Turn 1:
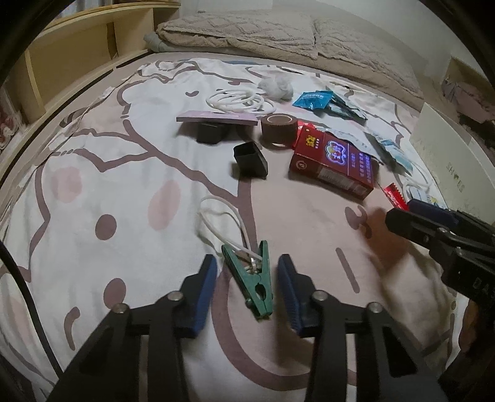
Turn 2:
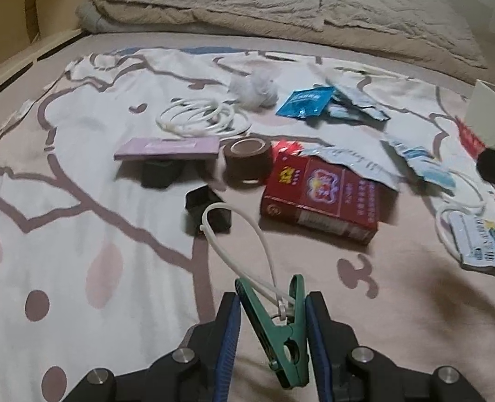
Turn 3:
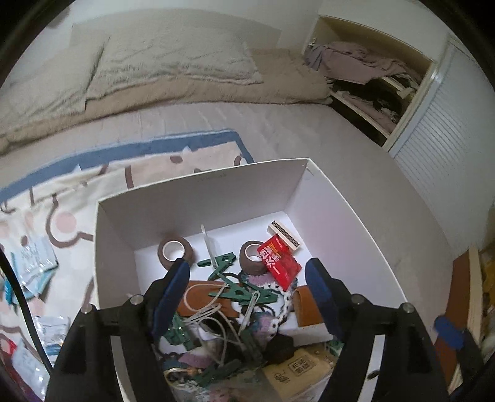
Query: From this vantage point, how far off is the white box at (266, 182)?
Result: About 9.6 inches
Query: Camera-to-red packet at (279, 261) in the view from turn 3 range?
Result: About 9.2 inches
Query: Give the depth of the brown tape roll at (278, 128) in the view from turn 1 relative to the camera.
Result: About 7.4 inches
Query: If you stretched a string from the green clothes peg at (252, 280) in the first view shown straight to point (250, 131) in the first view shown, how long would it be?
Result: About 7.1 inches
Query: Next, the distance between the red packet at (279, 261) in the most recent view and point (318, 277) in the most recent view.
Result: About 5.7 inches
